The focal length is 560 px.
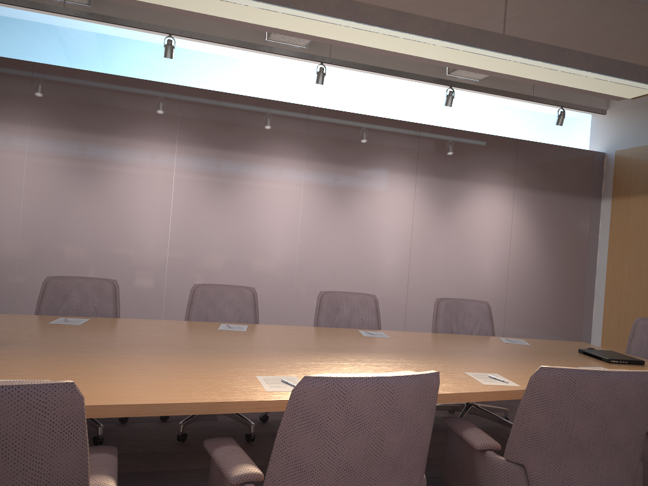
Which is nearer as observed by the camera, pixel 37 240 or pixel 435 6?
pixel 435 6

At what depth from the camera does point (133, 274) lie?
6407 mm

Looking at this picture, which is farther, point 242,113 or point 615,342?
point 615,342

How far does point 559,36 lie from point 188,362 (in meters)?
3.84

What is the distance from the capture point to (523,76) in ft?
11.0

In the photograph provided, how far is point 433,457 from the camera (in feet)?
11.8

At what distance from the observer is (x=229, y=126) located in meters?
6.72

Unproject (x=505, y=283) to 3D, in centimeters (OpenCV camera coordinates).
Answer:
(257, 57, 795)

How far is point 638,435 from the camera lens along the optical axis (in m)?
1.97

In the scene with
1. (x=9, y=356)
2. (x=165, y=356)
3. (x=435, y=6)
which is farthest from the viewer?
(x=435, y=6)

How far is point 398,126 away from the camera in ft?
24.3

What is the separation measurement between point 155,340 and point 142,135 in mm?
4140

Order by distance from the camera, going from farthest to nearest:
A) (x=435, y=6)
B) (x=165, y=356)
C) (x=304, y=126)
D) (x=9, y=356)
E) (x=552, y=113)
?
1. (x=552, y=113)
2. (x=304, y=126)
3. (x=435, y=6)
4. (x=165, y=356)
5. (x=9, y=356)

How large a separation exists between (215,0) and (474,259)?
19.5 feet

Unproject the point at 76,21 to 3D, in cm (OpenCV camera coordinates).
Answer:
(-286, -256, 648)

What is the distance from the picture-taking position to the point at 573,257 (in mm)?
8310

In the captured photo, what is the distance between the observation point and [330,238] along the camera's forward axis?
7132 mm

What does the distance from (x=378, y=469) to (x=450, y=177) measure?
6.46m

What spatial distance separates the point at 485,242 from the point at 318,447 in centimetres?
676

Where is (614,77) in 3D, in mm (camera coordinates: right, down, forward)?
(1723, -983, 3333)

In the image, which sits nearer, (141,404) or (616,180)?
(141,404)

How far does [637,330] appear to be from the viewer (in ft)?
13.6

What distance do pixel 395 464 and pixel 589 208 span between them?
7838 millimetres
